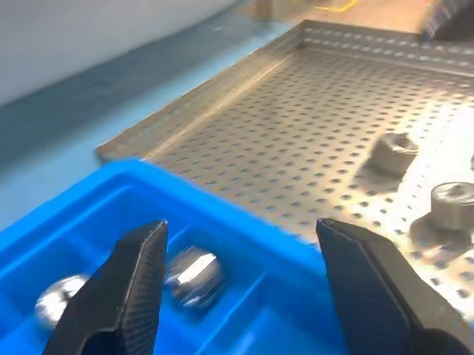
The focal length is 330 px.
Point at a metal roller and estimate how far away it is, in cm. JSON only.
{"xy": [452, 198], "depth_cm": 22.2}
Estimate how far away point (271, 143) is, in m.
0.334
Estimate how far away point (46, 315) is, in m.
0.180
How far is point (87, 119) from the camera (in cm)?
40.6
